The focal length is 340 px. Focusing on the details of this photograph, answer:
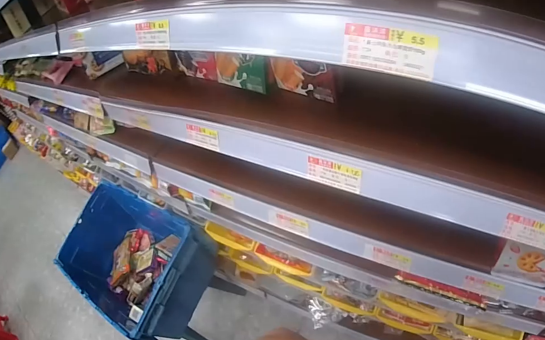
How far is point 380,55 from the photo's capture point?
0.21 metres

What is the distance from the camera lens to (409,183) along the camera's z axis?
0.32 m

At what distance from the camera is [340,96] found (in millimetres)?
413

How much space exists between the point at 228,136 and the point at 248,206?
0.21m

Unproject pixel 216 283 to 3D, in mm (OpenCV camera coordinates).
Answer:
(-288, 536, 1588)

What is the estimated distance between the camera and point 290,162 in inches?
15.60

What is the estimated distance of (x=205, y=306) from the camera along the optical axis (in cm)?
168.5

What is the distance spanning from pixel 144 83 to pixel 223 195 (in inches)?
10.60

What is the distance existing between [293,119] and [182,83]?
22.4cm

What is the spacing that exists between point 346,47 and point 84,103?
66.7 centimetres

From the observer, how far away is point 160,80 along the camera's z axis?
23.45 inches

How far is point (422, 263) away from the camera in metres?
0.46

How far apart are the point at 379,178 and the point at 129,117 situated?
1.450 ft

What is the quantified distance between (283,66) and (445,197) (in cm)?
24.8

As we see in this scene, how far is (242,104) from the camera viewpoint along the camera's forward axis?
51.2cm

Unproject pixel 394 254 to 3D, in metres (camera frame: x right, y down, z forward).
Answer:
(0.181, 0.128, 0.482)

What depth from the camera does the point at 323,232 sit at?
54.2cm

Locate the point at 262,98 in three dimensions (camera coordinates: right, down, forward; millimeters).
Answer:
(-17, -101, 485)
